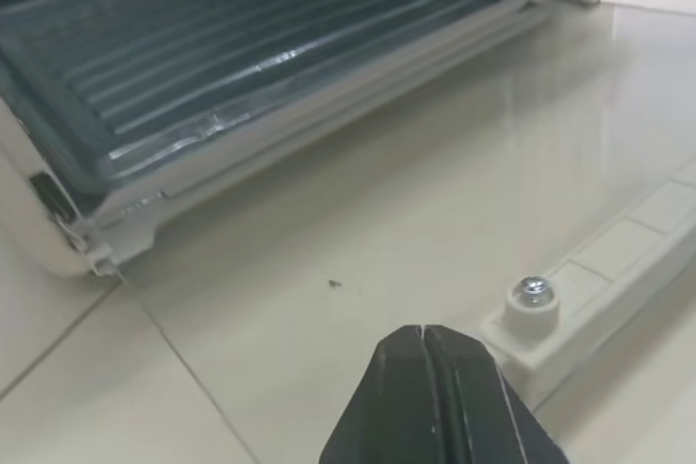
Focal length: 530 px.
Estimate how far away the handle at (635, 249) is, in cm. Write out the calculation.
True size ≈ 2.3 cm
Opposite edges: (610, 222), (666, 283)
Apparent size = sqrt((666 - 610)^2 + (283 - 222)^2) = 83 px
Distance = focal length * true size / apparent size = 530 * 2.3 / 83 = 14.7 cm
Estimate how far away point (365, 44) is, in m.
0.228
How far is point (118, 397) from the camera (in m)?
0.156
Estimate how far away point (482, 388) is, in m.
0.072
